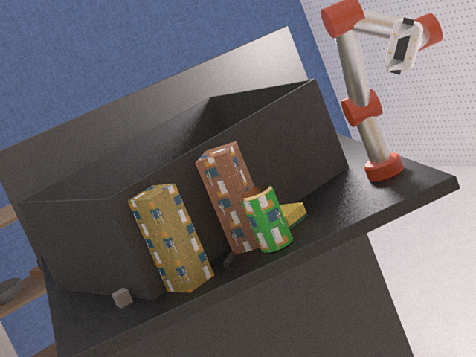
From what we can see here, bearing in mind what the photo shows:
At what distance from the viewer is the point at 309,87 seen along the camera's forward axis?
2191 millimetres

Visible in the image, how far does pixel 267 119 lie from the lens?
2.113 metres

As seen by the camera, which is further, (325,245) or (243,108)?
(243,108)

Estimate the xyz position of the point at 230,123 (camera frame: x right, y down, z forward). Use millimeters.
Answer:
(-18, -141, 2496)

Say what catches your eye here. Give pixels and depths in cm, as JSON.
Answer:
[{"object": "box", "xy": [227, 192], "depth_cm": 193.6}, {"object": "can", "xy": [266, 219], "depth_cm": 187.9}]

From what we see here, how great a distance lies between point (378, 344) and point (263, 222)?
1.112 meters

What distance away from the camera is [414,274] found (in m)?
3.916

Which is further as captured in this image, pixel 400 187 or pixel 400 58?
pixel 400 187

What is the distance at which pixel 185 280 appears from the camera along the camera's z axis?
1869mm

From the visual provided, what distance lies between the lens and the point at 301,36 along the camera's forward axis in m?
5.379

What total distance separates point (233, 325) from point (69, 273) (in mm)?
718

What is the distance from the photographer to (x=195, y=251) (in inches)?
74.32

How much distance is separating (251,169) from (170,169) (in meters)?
0.206

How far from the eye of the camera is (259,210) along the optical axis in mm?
1874

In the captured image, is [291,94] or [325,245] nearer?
[325,245]

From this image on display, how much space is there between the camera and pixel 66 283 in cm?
218.8

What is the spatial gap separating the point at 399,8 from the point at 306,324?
240.0 cm

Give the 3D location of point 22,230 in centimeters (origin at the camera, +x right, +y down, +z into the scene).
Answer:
(-100.5, 24.5, 458.6)
